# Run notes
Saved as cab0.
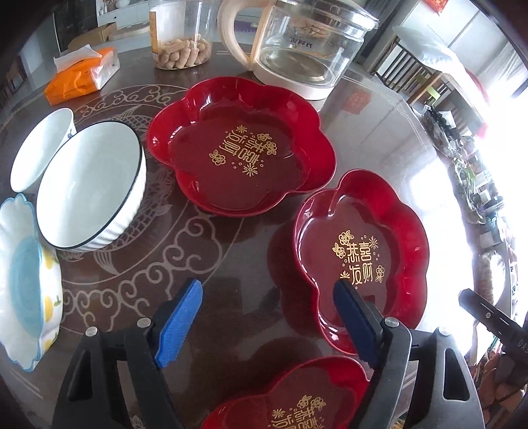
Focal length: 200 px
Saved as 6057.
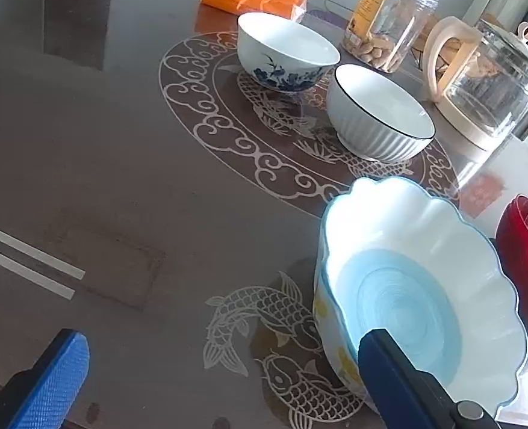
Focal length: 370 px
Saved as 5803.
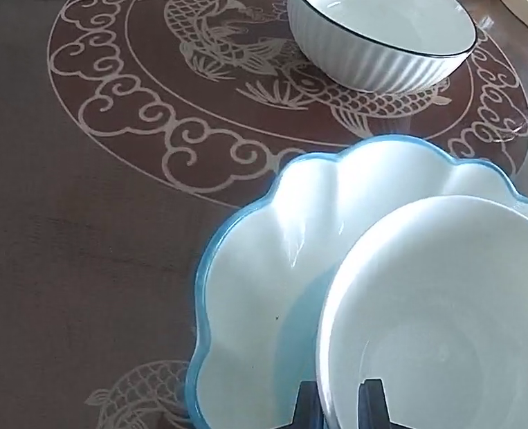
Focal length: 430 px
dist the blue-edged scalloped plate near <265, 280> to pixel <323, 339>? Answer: 5.2 cm
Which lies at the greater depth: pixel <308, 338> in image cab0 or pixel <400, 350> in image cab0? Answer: pixel <308, 338> in image cab0
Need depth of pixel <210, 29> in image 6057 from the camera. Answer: 43.1 cm
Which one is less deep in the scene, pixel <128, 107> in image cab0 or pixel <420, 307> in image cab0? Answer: pixel <420, 307> in image cab0
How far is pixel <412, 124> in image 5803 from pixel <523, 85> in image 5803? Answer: 14.7 cm
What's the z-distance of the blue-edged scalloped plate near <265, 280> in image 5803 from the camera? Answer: 15.1 cm
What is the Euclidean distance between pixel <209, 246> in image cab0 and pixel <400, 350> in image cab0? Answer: 15.5 cm
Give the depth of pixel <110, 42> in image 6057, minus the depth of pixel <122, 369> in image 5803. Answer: 18.6 cm
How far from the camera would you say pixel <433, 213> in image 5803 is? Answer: 13.4 cm
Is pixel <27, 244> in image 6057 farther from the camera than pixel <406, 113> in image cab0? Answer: no
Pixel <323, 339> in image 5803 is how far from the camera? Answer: 10.2 cm
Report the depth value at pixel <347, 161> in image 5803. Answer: 15.8 cm
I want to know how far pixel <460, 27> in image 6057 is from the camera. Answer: 44.6 cm
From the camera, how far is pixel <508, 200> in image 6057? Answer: 45.3 cm
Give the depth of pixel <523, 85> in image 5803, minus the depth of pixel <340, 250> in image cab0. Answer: 11.0 cm
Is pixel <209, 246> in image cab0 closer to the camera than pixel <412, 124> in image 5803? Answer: yes
